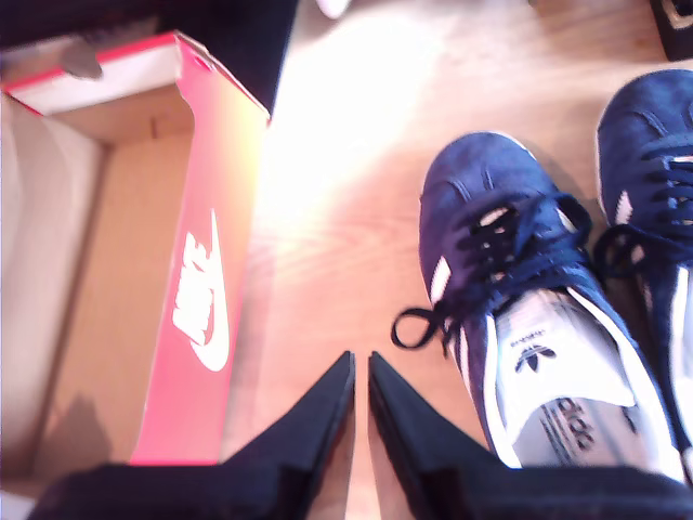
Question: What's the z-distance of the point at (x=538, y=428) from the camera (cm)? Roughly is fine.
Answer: 23 cm

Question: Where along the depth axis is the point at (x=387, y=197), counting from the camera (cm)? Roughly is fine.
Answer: 39 cm

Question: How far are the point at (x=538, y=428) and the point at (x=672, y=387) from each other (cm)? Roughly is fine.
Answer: 6 cm

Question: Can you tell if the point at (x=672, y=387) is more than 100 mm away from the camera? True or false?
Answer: true

